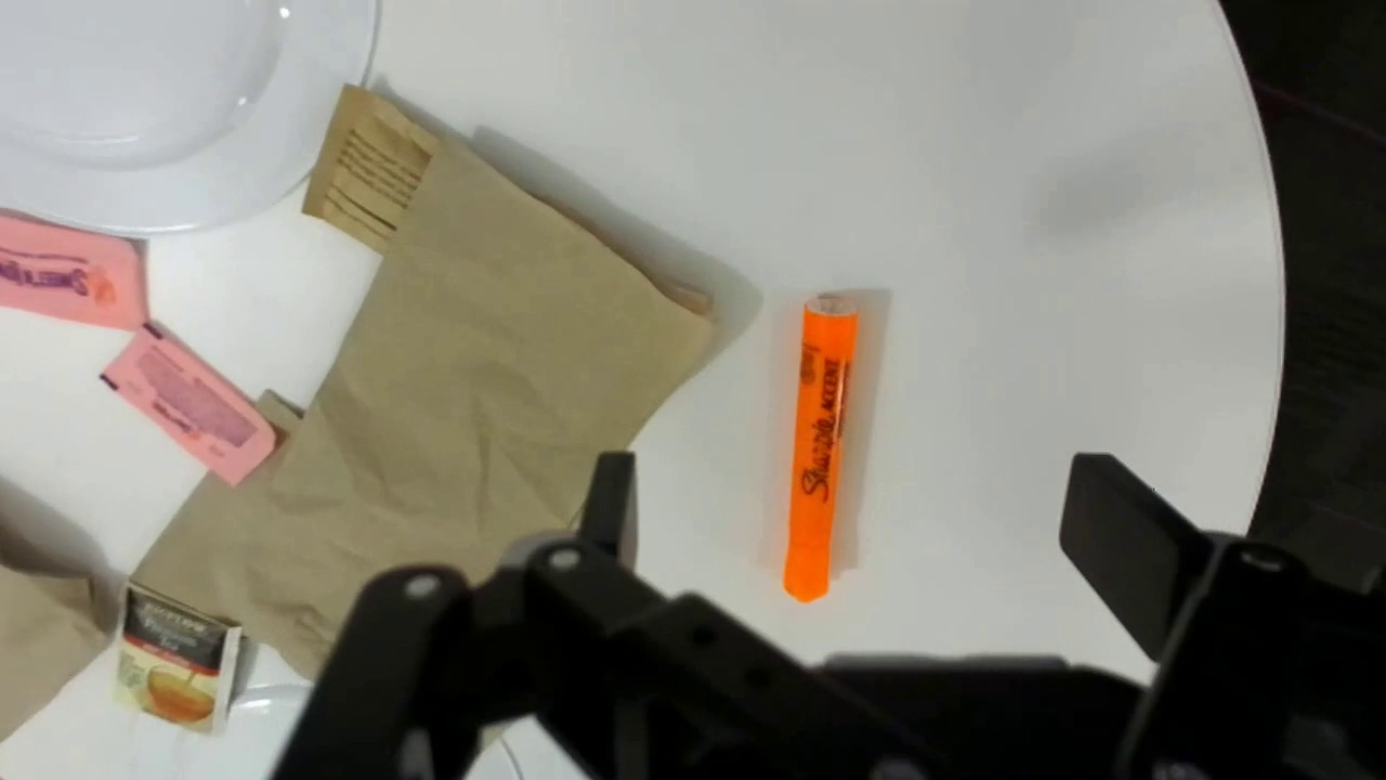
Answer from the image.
Is the tea bag packet small enough across to fit a 4 inches opening?

Yes.

The tea bag packet is how far from the camera?

Approximately 13.1 inches.

